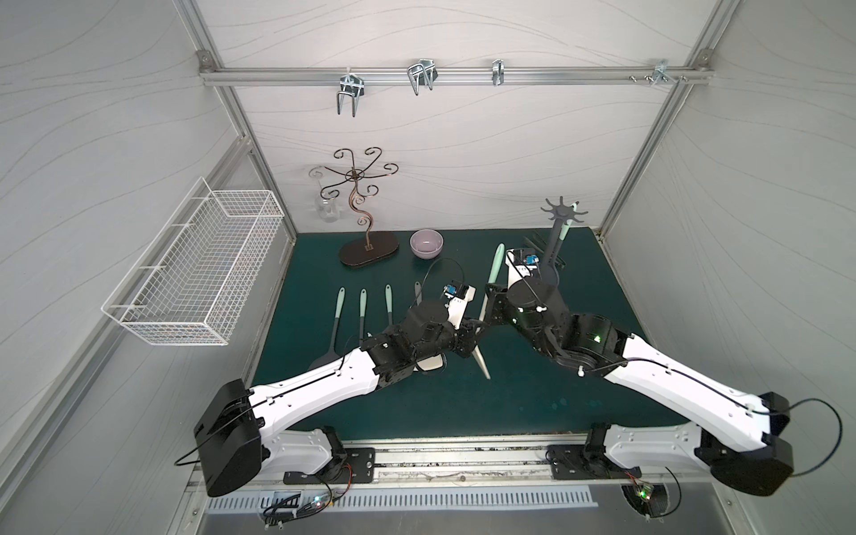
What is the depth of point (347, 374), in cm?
51.1
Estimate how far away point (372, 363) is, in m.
0.533
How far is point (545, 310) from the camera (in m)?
0.460
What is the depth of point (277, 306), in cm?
102.8
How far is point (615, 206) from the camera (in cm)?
115.6
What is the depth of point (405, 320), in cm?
56.0
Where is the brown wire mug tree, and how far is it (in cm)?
(374, 248), 115.9 cm
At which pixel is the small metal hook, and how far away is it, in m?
(498, 76), 0.795 m
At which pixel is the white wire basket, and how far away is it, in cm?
(191, 281), 69.5 cm
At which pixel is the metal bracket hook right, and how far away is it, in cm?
(660, 73), 78.6 cm
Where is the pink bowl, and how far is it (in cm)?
(426, 244), 114.3 cm
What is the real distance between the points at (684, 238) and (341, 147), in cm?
100.3
